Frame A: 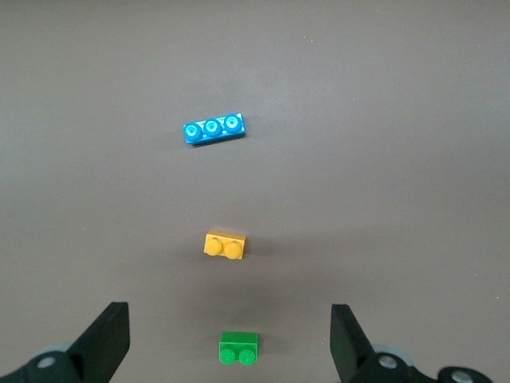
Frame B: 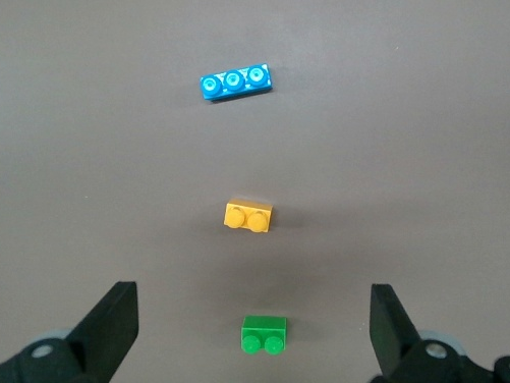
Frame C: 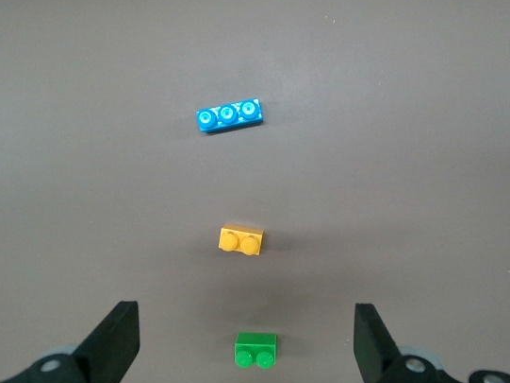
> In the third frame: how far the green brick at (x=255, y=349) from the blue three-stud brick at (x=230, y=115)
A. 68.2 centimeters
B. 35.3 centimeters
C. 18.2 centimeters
B. 35.3 centimeters
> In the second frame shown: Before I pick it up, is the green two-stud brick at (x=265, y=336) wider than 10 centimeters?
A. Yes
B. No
B. No
